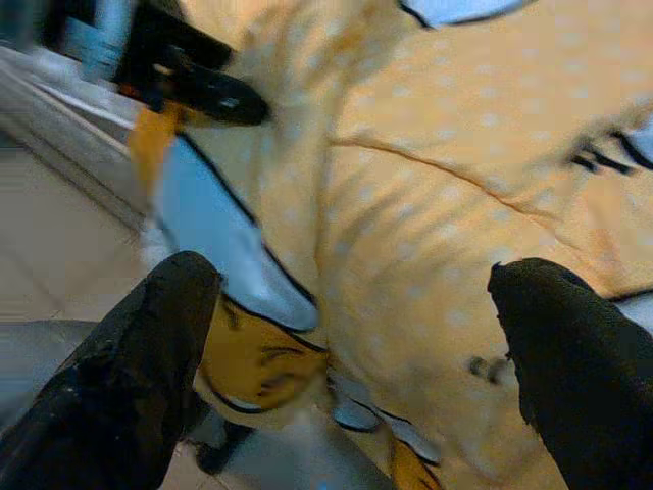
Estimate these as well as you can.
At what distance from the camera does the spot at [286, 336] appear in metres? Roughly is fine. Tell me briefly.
Roughly 0.34m.

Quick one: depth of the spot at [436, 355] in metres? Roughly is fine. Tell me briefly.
Estimated at 0.25m.

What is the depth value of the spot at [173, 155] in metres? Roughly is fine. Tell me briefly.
I'd say 0.29m.

